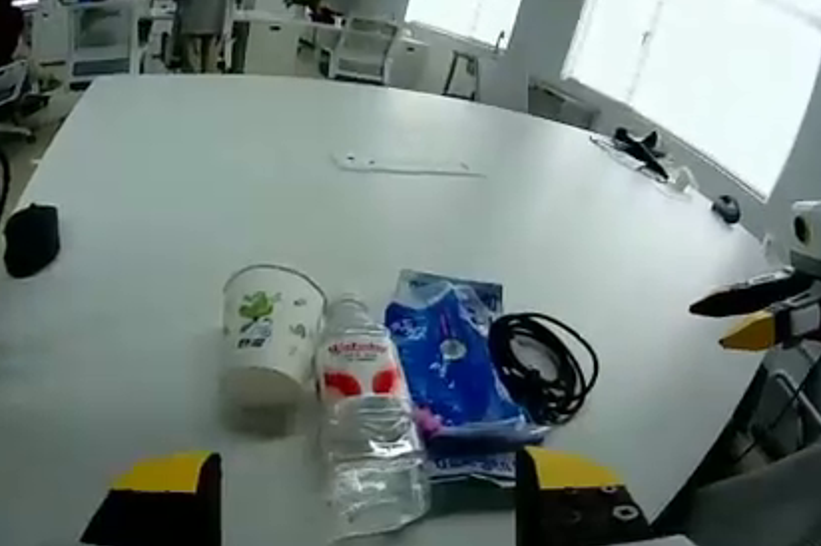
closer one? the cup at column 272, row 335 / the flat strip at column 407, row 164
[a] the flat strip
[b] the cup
[b]
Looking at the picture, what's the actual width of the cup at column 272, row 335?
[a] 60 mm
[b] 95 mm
[a]
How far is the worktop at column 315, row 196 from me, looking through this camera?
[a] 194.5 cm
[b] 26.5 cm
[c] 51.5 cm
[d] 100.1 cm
[c]
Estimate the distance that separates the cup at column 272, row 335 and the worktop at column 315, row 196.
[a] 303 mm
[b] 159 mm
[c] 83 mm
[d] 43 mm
[a]
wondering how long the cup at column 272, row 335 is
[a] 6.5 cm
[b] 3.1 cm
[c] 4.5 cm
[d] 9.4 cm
[d]
